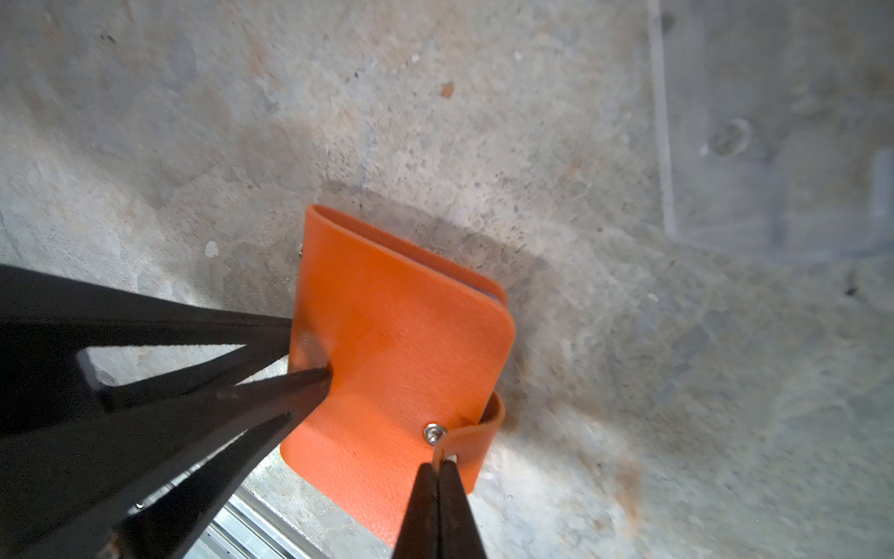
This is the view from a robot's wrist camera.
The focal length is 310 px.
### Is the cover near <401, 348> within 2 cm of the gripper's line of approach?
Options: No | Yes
No

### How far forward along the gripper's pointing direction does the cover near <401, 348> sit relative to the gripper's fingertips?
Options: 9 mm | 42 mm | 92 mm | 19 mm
19 mm

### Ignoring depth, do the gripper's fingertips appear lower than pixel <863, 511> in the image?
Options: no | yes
no

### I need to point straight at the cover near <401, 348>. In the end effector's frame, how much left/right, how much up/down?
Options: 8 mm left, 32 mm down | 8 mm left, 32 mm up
8 mm left, 32 mm up

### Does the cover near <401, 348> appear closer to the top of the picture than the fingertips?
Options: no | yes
yes

